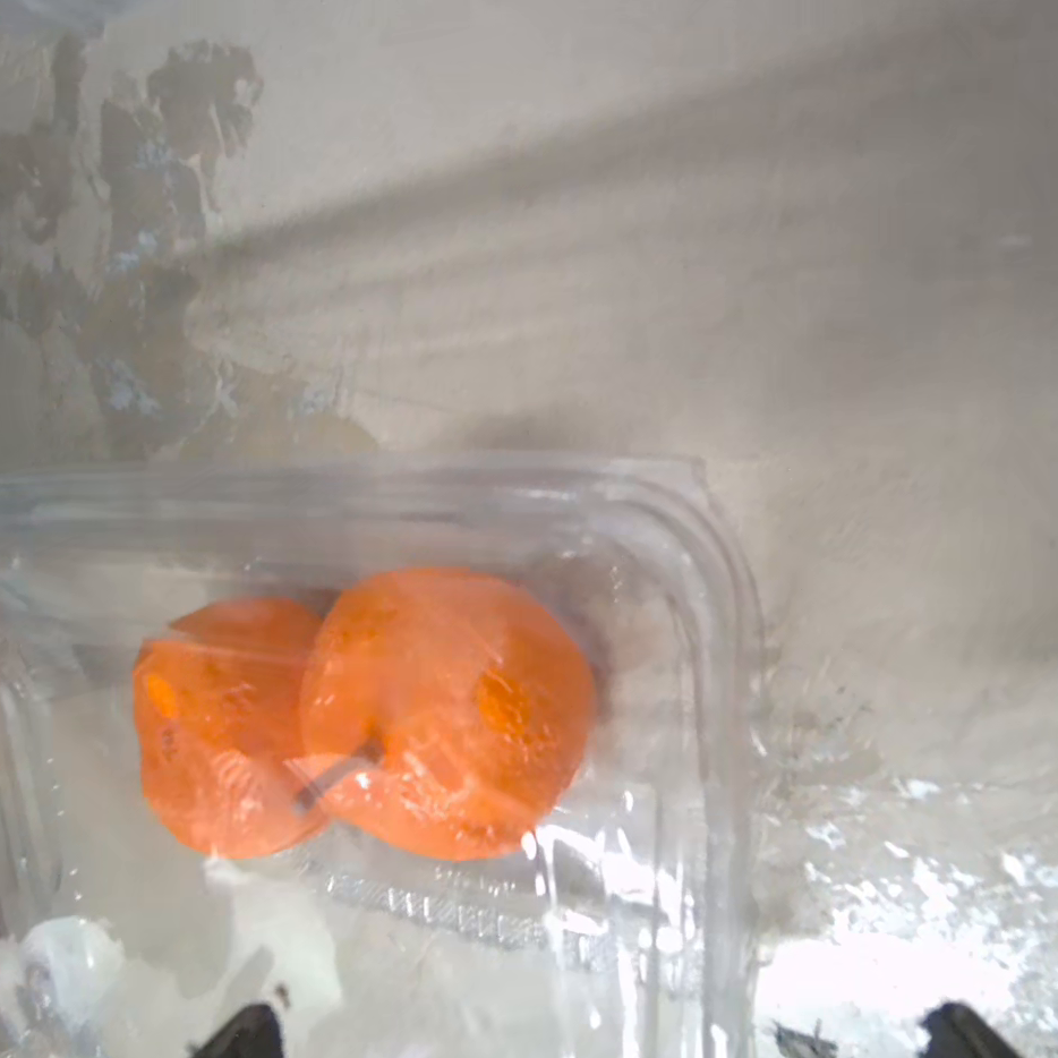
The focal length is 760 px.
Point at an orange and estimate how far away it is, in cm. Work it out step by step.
Location: (445, 674)
Edge pixels: (306, 674), (584, 751)
Apparent span = √((584 - 306)² + (751 - 674)²) = 288 px
Real span ≈ 5.9 cm
Depth = focal length · real span / apparent span = 760 · 5.9 / 288 = 15.6 cm
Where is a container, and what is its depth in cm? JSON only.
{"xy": [513, 999], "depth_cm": 20.0}
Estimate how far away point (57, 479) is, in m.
0.24
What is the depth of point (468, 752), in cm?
14.3
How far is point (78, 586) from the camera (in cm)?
24.7
